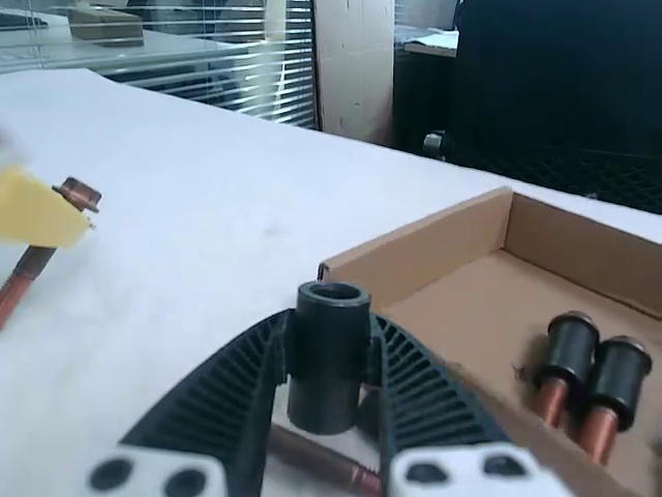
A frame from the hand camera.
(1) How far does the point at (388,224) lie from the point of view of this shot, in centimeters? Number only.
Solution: 32.8
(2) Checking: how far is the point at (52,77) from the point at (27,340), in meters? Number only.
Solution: 0.573
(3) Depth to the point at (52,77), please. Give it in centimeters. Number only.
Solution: 64.1
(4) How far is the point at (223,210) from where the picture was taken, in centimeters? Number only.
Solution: 32.6
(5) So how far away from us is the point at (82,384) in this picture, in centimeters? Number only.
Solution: 19.1
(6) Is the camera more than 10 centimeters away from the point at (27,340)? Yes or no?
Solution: Yes.
